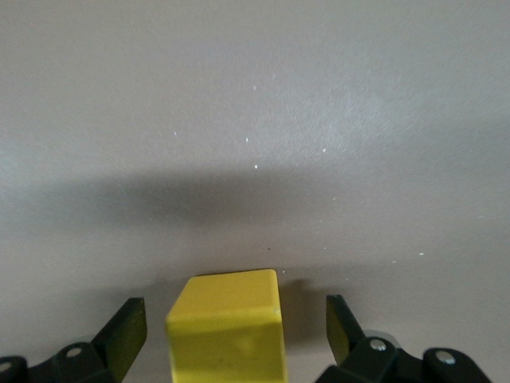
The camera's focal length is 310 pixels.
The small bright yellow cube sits 0.032 m from the gripper's fingertips.
